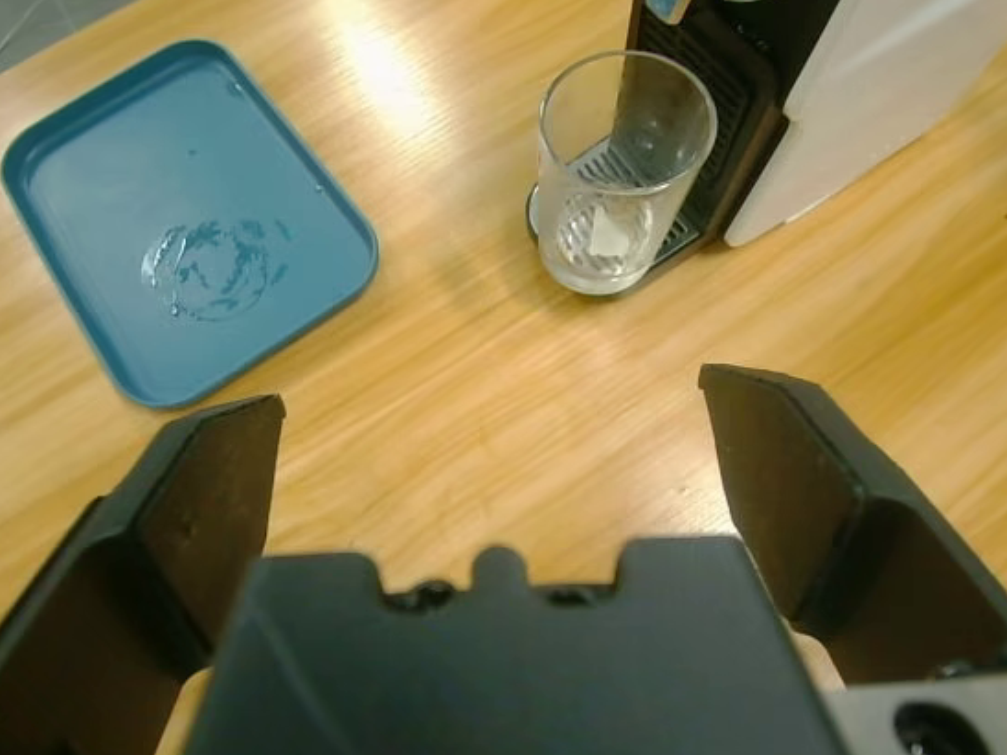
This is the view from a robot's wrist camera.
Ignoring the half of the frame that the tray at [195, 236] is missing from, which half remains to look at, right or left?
Left.
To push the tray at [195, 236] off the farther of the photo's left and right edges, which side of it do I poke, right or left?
Left.
